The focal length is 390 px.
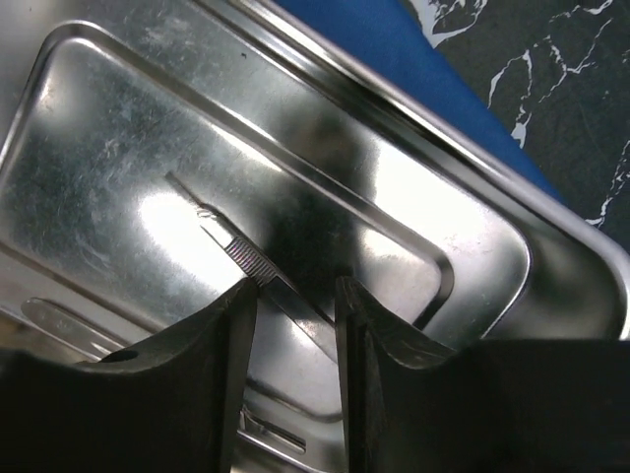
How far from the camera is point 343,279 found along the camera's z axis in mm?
139

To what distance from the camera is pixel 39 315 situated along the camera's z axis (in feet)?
0.526

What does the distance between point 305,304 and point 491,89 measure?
10.7 cm

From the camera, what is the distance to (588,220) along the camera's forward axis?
15.2 centimetres

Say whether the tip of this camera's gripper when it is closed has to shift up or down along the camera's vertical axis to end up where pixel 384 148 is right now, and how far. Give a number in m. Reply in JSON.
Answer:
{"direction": "up", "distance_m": 0.050}

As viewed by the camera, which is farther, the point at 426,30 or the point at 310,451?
the point at 310,451

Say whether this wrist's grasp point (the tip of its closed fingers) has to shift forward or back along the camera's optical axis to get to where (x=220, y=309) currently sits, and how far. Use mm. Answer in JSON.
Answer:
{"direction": "back", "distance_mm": 46}

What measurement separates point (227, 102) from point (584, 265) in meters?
0.127

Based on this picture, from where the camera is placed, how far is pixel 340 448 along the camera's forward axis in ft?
0.584

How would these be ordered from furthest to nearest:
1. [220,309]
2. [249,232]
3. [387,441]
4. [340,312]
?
[249,232] > [340,312] > [220,309] > [387,441]

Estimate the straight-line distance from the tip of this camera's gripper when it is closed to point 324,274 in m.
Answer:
0.013

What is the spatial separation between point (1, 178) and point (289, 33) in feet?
0.417

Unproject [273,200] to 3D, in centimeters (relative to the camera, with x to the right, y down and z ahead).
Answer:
(-1.6, -1.5, 14.6)

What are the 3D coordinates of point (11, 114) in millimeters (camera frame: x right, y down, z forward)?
(-110, -45, 138)

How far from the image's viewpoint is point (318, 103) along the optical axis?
5.34 inches

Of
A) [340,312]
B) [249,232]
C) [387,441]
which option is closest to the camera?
[387,441]

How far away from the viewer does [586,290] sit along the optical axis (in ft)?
0.395

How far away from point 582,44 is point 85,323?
0.218m

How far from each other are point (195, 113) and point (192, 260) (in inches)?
2.18

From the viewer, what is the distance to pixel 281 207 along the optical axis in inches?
5.77

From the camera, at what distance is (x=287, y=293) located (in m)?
0.156

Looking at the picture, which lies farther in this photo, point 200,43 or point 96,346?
point 96,346

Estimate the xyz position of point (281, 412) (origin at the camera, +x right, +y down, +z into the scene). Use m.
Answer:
(-0.016, 0.077, 0.173)

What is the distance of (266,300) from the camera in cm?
15.7

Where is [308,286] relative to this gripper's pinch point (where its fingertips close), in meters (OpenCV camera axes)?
(0.005, 0.002, 0.006)

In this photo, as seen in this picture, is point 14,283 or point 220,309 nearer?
point 220,309

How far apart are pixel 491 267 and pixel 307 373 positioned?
0.088 m
